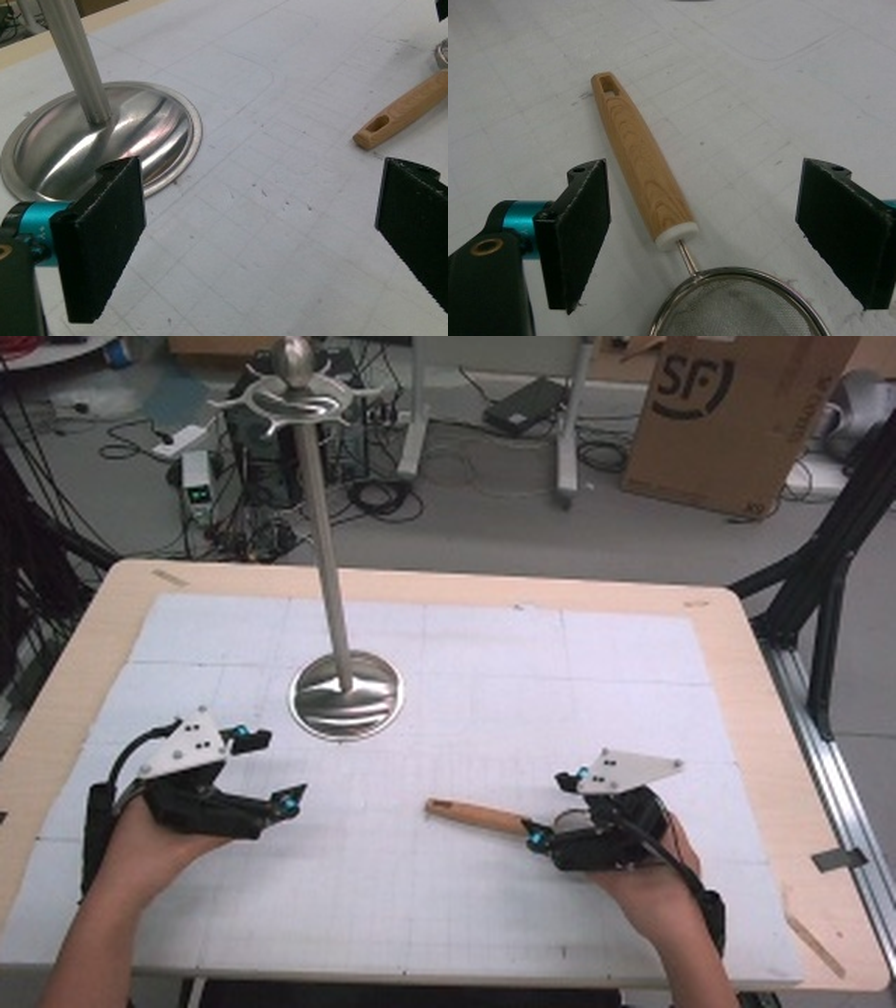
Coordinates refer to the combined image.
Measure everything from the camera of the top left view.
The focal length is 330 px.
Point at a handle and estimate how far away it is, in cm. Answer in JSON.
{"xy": [407, 109], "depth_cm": 25.2}
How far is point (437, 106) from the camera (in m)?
0.284
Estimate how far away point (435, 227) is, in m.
0.079
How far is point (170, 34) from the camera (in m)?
0.383
